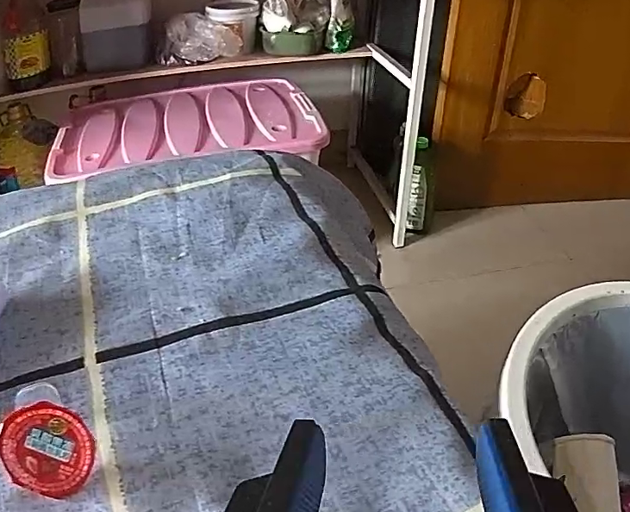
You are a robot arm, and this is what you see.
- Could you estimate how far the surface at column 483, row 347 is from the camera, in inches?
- Estimated at 38.5 inches.
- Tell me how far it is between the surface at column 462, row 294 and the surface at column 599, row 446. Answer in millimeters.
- 822 millimeters or so.
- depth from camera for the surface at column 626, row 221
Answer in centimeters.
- 136.4 centimeters, roughly.
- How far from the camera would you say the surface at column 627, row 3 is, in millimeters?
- Estimated at 1068 millimeters.
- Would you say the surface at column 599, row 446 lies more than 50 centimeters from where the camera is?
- no
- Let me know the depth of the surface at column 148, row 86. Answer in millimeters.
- Depth: 1171 millimeters.
